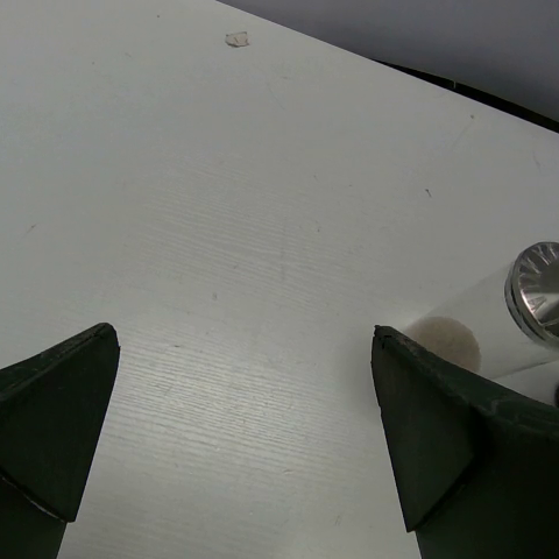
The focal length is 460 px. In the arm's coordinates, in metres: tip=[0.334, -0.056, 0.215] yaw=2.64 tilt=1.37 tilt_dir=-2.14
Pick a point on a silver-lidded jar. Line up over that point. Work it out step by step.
Silver-lidded jar: pixel (545, 309)
Spot straight below the gripper: (174, 432)
Gap right in the picture ≈ 0.182 m
Gap up in the picture ≈ 0.049 m
Picture right, in the arm's axes = (cos(yaw), sin(yaw)) = (cos(2.64), sin(2.64)) = (-0.877, 0.481)
Picture up, in the arm's axes = (-sin(yaw), cos(yaw)) = (-0.481, -0.877)
Move = gap right × picture right + gap up × picture up = 0.182 × (-0.877, 0.481) + 0.049 × (-0.481, -0.877) = (-0.183, 0.045) m
New position = tip + move = (0.334, -0.056) + (-0.183, 0.045) = (0.151, -0.011) m
Length of the move = √((-0.183)² + 0.045²) = 0.188 m
Lined up to begin with (within 0.02 m)? 0.188 ≥ 0.02, so no
